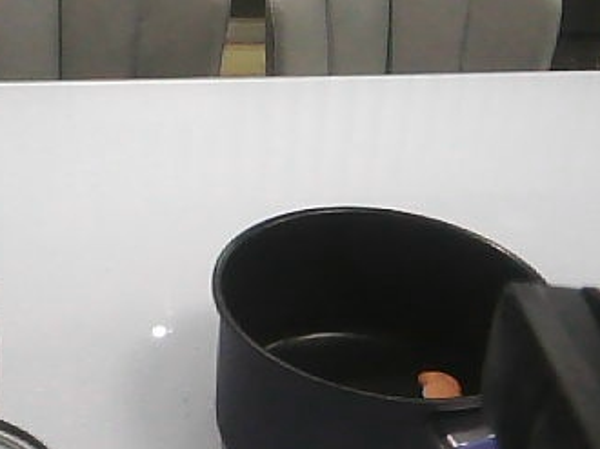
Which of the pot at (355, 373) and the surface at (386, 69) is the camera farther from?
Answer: The surface at (386, 69).
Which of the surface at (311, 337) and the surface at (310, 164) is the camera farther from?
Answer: The surface at (310, 164).
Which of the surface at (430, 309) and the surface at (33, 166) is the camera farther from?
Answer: The surface at (33, 166).
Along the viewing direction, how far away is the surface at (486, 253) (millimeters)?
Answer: 490 mm.
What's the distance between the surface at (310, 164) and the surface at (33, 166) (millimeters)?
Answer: 236 mm.
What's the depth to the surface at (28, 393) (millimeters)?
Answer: 487 mm.
